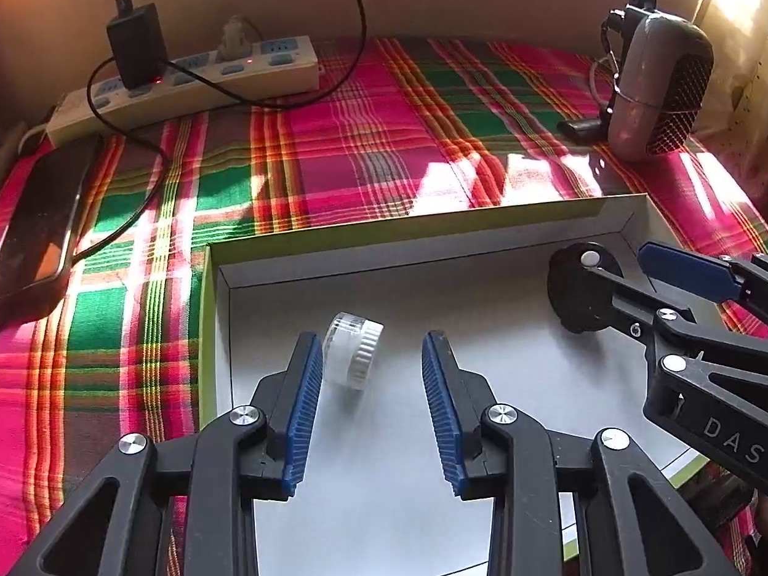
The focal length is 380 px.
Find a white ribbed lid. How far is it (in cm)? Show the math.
Location: (352, 349)
Endpoints: (338, 385), (358, 316)
Apparent span = sqrt((358 - 338)**2 + (385 - 316)**2) = 72 px
Physical span ~ 2.7 cm
Depth = focal length * physical span / apparent span = 380 * 2.7 / 72 = 14.2 cm
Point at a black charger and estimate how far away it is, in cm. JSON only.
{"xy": [136, 45], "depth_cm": 23.4}
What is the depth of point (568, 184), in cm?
23.7
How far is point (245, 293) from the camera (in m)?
0.170
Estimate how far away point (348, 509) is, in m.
0.116
